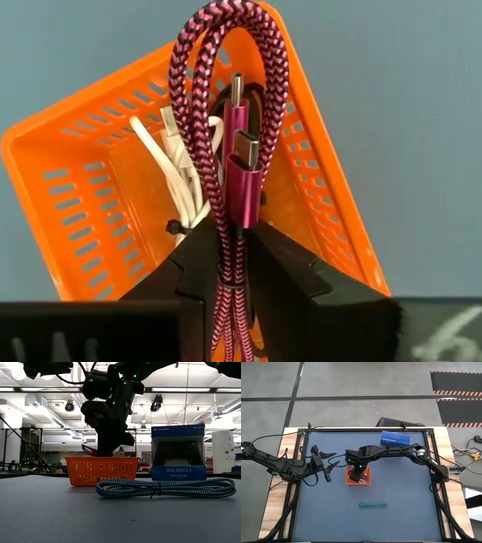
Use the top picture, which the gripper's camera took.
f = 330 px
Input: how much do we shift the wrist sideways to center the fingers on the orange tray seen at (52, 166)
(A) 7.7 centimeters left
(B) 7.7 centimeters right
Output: A
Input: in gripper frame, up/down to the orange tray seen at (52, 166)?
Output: 1.1 centimeters up
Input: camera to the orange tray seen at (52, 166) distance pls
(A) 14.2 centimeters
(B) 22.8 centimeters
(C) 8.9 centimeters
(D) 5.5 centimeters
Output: A
